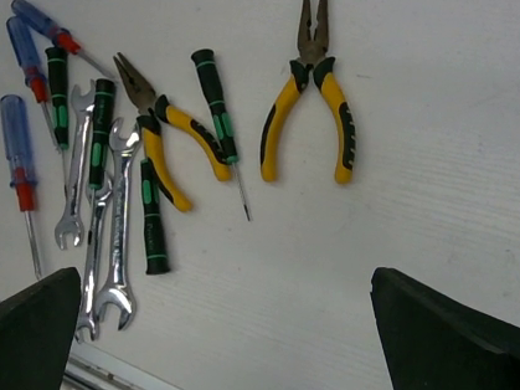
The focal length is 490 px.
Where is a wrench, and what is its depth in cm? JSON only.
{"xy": [117, 294], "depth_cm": 41.4}
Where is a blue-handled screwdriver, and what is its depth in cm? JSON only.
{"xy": [22, 9], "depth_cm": 48.4}
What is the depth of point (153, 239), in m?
0.396
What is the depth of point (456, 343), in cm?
9.4
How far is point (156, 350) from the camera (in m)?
0.398
